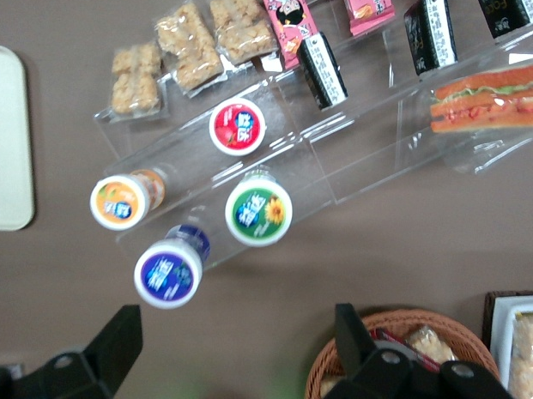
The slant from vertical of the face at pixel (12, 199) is 89°.
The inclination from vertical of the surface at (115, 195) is 88°.
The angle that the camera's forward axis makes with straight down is 9°.
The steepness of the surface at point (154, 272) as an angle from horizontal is 2°.
